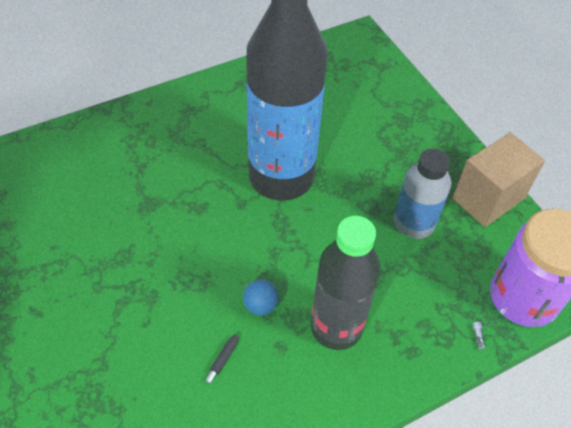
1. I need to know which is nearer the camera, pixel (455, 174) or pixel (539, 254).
pixel (539, 254)
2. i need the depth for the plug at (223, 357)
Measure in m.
0.652 m
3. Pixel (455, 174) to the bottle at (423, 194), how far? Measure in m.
0.132 m
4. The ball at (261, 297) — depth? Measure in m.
0.664 m
